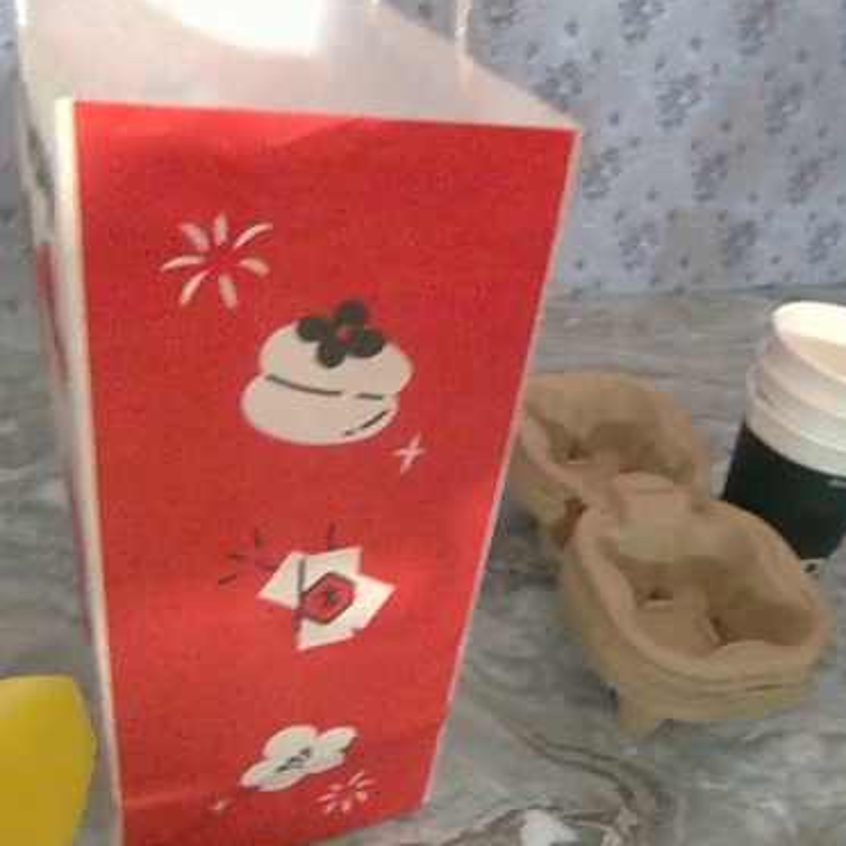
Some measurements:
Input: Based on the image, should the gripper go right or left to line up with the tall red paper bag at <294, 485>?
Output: Left.
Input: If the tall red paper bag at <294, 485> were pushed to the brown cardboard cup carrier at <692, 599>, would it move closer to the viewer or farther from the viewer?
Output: Farther.
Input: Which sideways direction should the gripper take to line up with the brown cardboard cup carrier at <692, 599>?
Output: Right.
